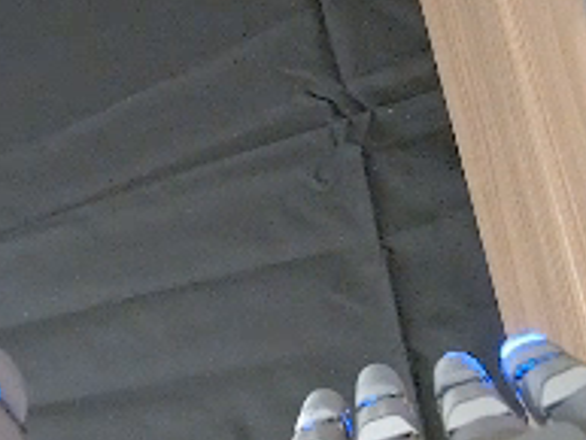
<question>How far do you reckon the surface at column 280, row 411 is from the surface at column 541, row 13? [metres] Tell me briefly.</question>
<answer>About 0.395 metres apart.</answer>
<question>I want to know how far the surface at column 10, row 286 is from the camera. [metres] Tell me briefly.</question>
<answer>The camera is 0.696 metres from the surface at column 10, row 286.</answer>
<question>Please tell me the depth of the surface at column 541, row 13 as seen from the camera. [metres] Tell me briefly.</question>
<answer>Depth: 0.326 metres.</answer>
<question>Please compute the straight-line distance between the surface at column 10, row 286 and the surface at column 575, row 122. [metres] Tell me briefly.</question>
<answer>0.582 metres</answer>
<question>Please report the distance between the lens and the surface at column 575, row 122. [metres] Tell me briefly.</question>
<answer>Roughly 0.314 metres.</answer>
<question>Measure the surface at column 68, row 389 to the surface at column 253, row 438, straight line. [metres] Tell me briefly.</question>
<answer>Just about 0.204 metres.</answer>
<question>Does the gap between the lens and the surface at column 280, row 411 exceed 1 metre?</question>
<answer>no</answer>
